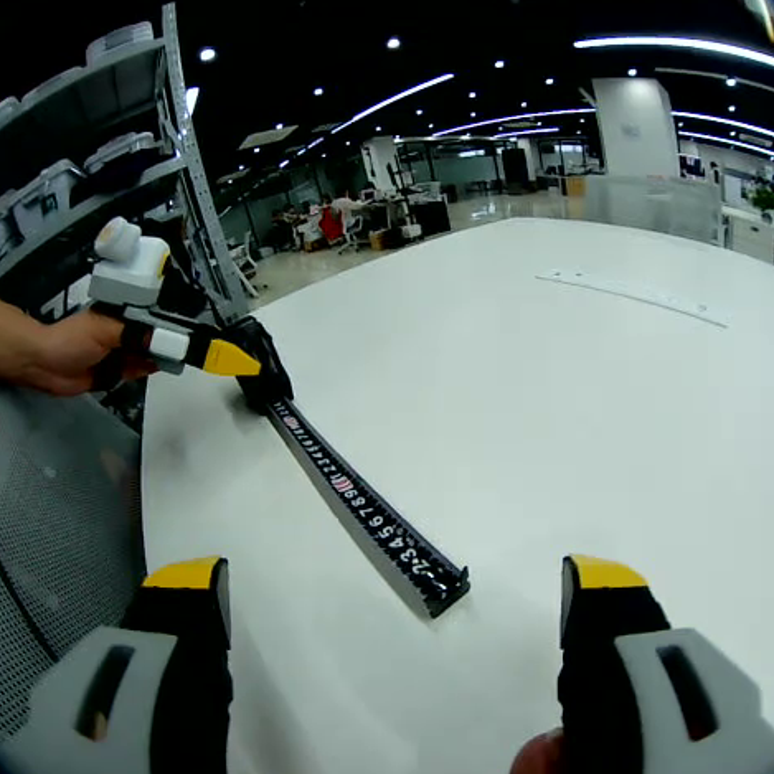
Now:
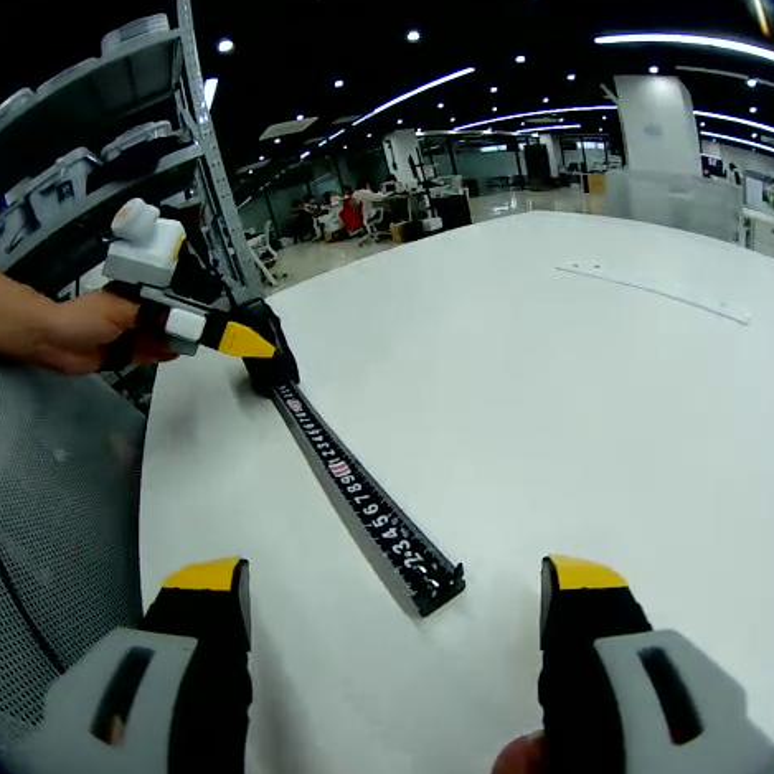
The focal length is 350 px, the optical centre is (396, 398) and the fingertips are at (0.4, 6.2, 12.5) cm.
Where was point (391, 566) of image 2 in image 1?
[401, 573]
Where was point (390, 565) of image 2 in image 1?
[399, 572]
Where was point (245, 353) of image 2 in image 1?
[233, 372]
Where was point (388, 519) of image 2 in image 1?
[393, 529]
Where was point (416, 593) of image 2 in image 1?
[426, 596]
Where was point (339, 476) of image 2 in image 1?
[342, 490]
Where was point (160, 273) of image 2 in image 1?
[144, 292]
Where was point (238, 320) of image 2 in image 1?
[224, 338]
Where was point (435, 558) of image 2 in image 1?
[441, 564]
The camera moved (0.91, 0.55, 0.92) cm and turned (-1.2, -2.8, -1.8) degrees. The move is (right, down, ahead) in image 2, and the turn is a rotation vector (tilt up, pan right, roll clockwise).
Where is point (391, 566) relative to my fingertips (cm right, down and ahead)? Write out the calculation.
Same point in image 1: (401, 573)
Lens distortion: large, but it has little effect on this depth
Corrected for the turn = (401, 573) rotated by (1.2, 2.8, 1.8) degrees = (413, 565)
Parallax in x = 413 − 391 = 22 px
Pixels from centre = 413 − 396 = 17 px
Depth = (focal length × move right − pixels from centre × move ahead) ÷ parallax = (350 × 0.91 − 17 × 0.92) ÷ 22 = (318.5 − 15.64) ÷ 22 = 302.86 ÷ 22 = 13.8 cm
Right of the camera ≈ -0.2 cm
Down from the camera ≈ 7.3 cm
Offset = (right, down, depth) − fingertips = (-0.2, 7.3, 13.8) − (0.4, 6.2, 12.5) = (-0.6, 1.1, 1.3) cm
Would closing now pinch that exact spot? maybe
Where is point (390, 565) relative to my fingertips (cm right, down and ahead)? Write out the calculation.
Same point in image 1: (399, 572)
Lens distortion: large, but it has little effect on this depth
Corrected for the turn = (399, 572) rotated by (1.2, 2.8, 1.8) degrees = (411, 563)
Parallax in x = 411 − 390 = 21 px
Pixels from centre = 411 − 396 = 15 px
Depth = (focal length × move right − pixels from centre × move ahead) ÷ parallax = (350 × 0.91 − 15 × 0.92) ÷ 21 = (318.5 − 13.8) ÷ 21 = 304.7 ÷ 21 = 14.5 cm
Right of the camera ≈ -0.3 cm
Down from the camera ≈ 7.5 cm
Offset = (right, down, depth) − fingertips = (-0.3, 7.5, 14.5) − (0.4, 6.2, 12.5) = (-0.7, 1.3, 2.0) cm
Would closing now pinch that exact spot? no
